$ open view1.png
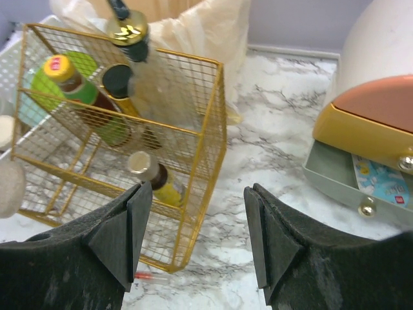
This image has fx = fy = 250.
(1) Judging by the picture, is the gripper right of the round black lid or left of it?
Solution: right
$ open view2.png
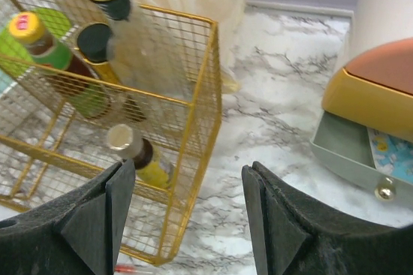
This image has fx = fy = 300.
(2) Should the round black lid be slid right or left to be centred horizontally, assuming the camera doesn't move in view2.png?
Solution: right
